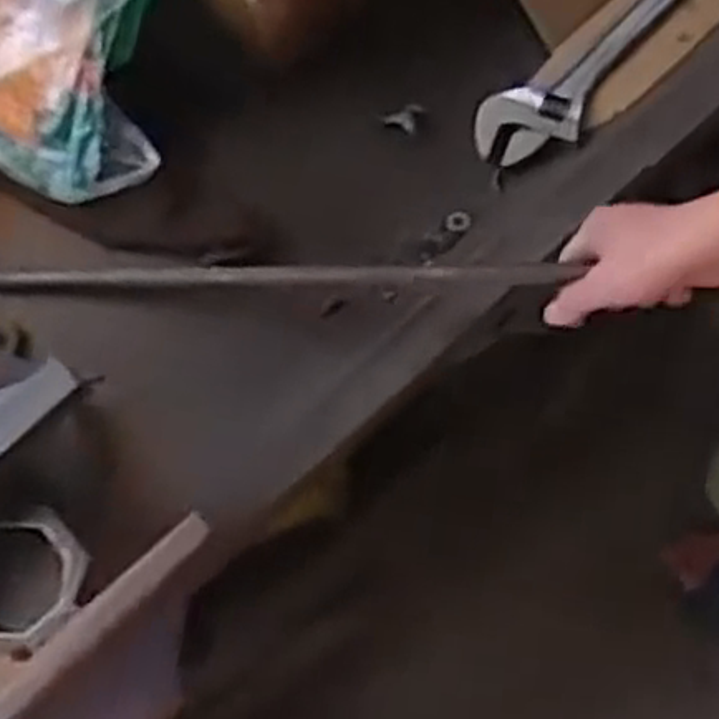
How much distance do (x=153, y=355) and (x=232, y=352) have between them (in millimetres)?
58

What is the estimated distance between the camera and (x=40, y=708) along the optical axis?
61.7 centimetres

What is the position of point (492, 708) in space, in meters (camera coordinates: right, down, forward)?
(0.167, 0.431, 1.420)

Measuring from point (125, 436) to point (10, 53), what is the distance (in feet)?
0.94

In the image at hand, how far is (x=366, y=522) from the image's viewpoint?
4.633 ft

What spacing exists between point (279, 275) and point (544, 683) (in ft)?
2.68

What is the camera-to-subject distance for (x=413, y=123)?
2.948 ft

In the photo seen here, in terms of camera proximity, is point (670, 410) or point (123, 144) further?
point (670, 410)

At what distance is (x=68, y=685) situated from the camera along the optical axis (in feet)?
2.04

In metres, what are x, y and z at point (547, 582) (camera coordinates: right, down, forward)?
(0.241, 0.283, 1.445)

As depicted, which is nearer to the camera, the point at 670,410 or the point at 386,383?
the point at 386,383

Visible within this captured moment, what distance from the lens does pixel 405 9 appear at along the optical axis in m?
0.89

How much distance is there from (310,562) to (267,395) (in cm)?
59.8

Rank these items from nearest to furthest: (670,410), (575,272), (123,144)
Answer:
1. (575,272)
2. (123,144)
3. (670,410)

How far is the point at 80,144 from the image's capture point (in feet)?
2.79

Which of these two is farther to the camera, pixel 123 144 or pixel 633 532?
pixel 633 532

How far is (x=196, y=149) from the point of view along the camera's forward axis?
0.94 m

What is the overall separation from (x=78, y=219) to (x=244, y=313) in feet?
0.47

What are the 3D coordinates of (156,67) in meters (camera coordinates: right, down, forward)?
(-0.157, -0.229, 0.902)

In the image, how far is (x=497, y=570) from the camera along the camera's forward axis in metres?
1.44

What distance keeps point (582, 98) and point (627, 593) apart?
76.6cm

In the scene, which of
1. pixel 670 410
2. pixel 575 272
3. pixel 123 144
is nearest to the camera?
pixel 575 272

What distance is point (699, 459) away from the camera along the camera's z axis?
55.69 inches
